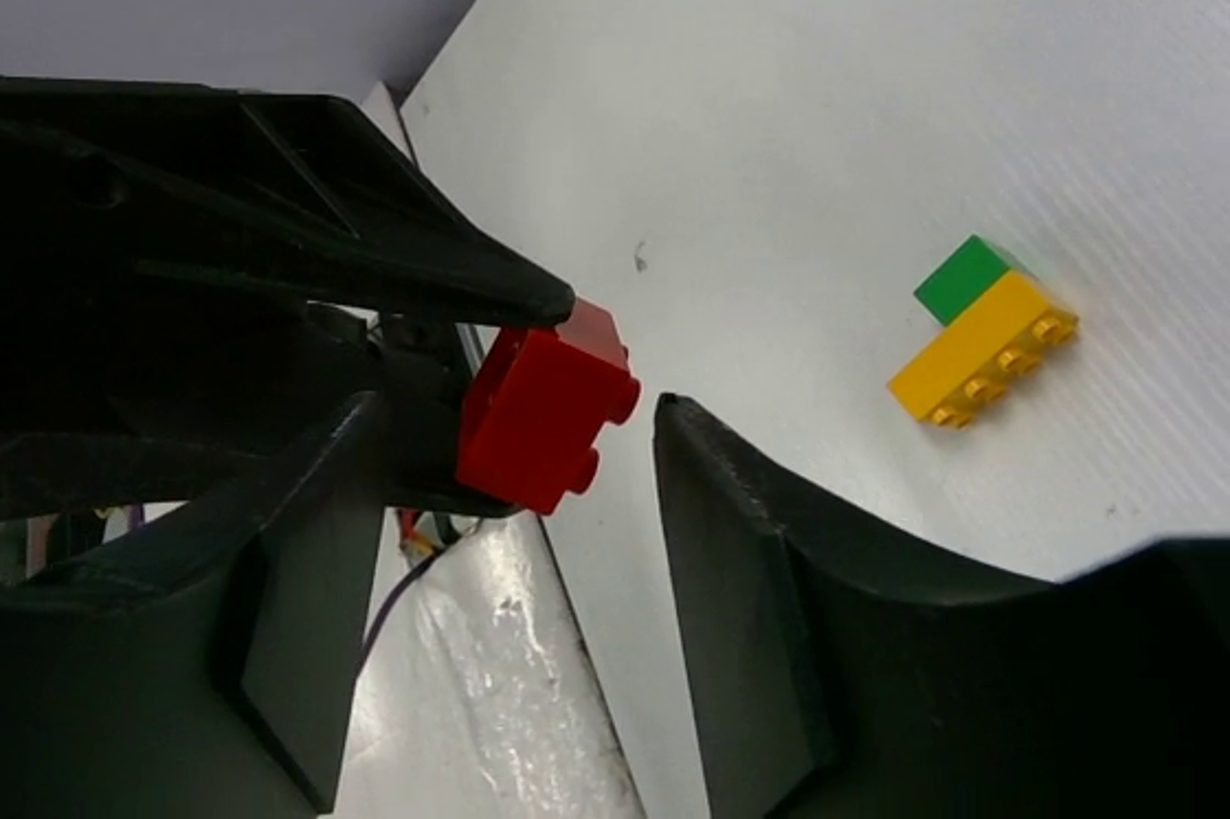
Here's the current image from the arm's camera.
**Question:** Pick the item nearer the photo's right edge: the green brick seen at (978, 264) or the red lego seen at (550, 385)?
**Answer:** the green brick

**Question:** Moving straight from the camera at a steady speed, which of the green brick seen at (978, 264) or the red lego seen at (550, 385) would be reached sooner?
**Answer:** the red lego

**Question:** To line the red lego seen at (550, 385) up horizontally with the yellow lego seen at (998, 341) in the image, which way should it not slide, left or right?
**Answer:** left

